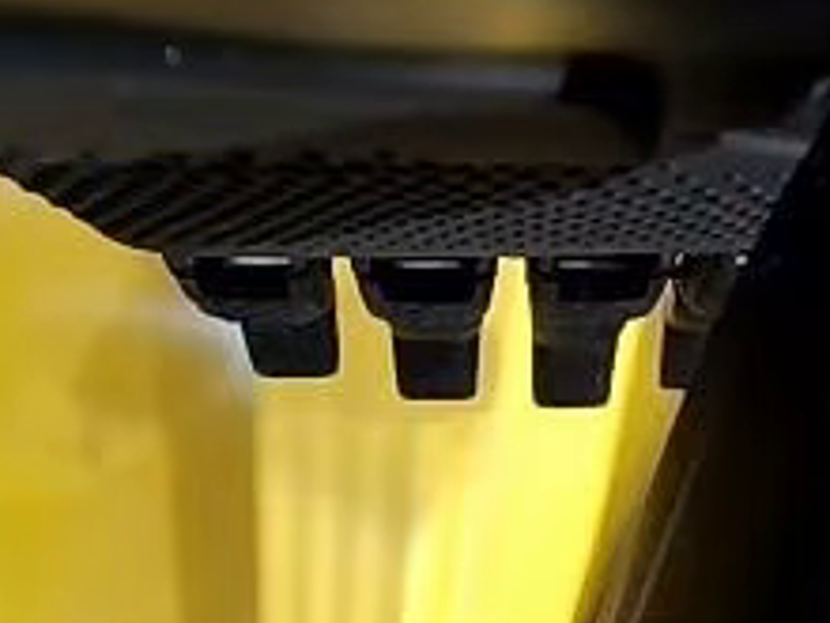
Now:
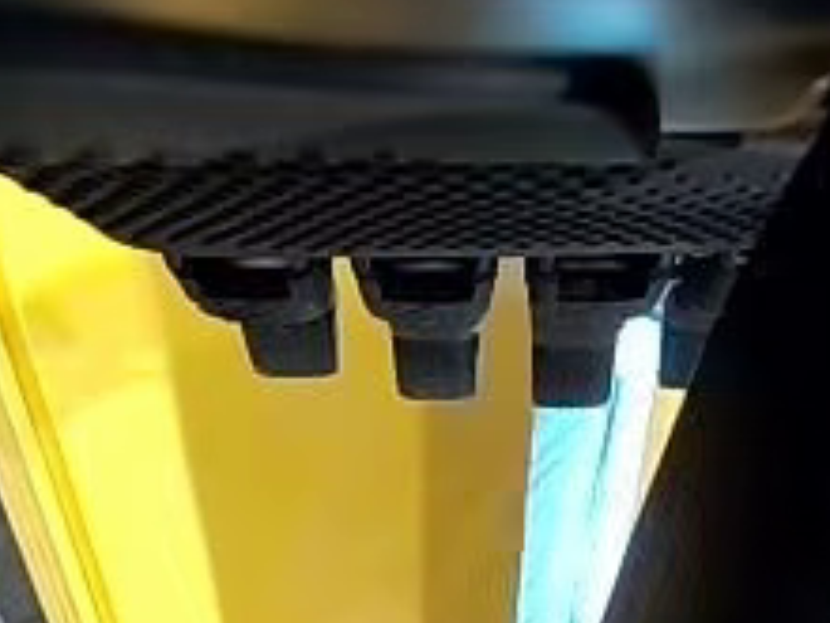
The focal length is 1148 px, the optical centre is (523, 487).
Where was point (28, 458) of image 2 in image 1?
out of view
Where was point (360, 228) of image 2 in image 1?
on the gripper
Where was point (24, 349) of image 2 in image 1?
out of view
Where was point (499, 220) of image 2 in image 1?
on the gripper
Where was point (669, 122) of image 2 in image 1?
on the gripper
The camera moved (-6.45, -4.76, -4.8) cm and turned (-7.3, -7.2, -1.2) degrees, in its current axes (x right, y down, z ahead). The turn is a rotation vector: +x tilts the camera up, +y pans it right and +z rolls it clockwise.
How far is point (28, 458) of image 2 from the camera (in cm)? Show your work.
Same point in image 1: out of view, so can't triangulate
Depth by eye ≈ 61.3 cm
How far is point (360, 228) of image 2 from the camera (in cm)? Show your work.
Same point in image 1: it moves with the camera, so can't triangulate
Depth by eye ≈ 8.9 cm
